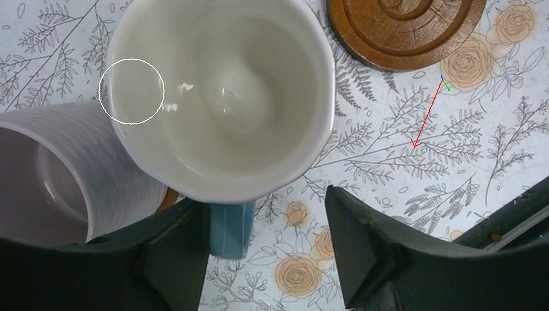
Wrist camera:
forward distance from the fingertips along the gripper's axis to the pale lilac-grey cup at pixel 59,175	2 inches
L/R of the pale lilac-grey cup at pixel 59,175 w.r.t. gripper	Left
